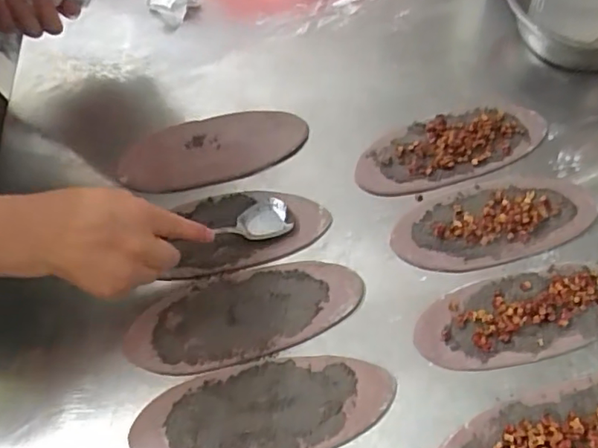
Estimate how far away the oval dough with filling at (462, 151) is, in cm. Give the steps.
Opposite edges: (354, 178), (545, 121)
True span: about 20.1 cm
Apparent span = sqrt((545 - 354)^2 + (178 - 121)^2) = 199 px
Focal length: about 570 px
Distance = focal length * true span / apparent span = 570 * 20.1 / 199 = 57.6 cm
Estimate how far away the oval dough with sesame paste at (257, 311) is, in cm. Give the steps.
Opposite edges: (122, 348), (364, 290)
True span: about 21.4 cm
Apparent span = sqrt((364 - 122)^2 + (348 - 290)^2) = 249 px
Distance = focal length * true span / apparent span = 570 * 21.4 / 249 = 49.0 cm
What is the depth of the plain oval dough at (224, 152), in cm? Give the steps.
Opposite edges: (116, 170), (308, 131)
True span: about 19.8 cm
Apparent span = sqrt((308 - 116)^2 + (170 - 131)^2) = 196 px
Distance = focal length * true span / apparent span = 570 * 19.8 / 196 = 57.6 cm
